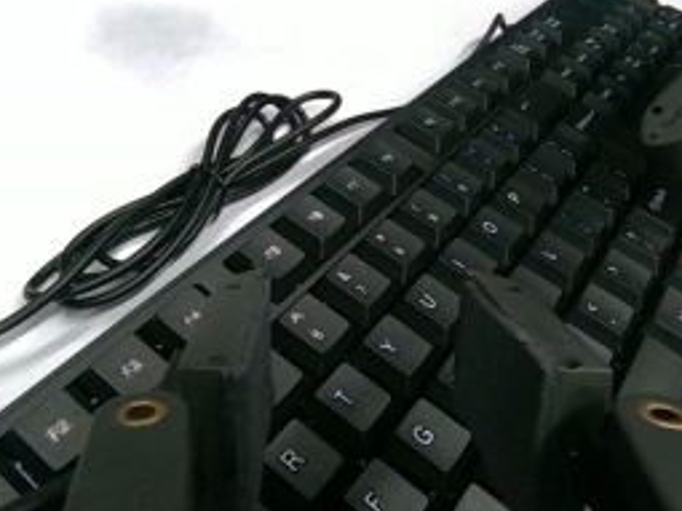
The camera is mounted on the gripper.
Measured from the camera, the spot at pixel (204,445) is 7 centimeters away.
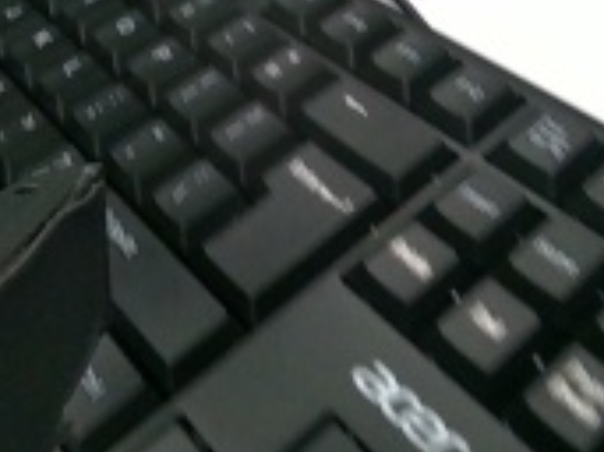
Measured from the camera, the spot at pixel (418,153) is 16 centimeters away.
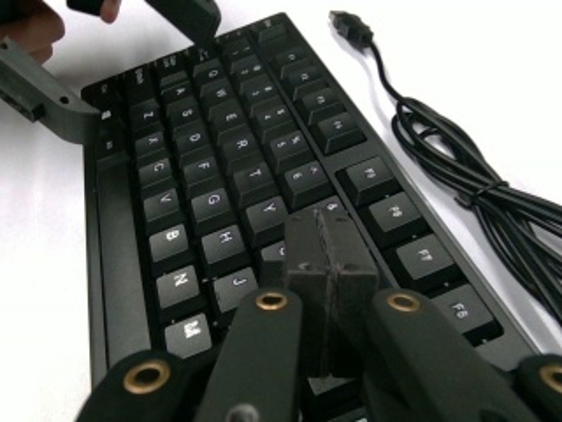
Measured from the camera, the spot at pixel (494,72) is 20 centimeters away.
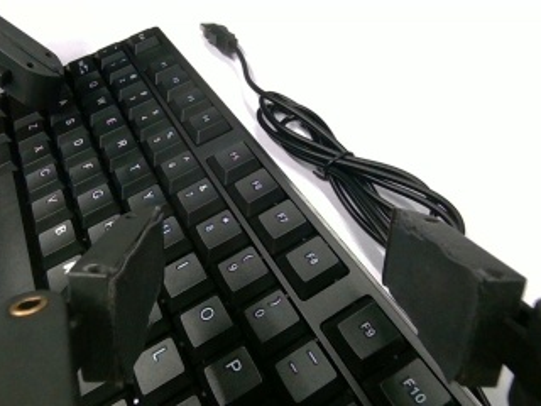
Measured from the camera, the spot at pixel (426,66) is 22 centimeters away.
